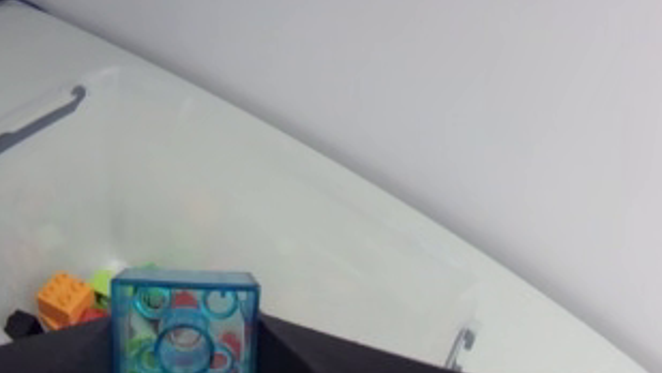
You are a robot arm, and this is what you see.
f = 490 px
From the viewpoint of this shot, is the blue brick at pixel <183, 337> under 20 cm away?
Yes.

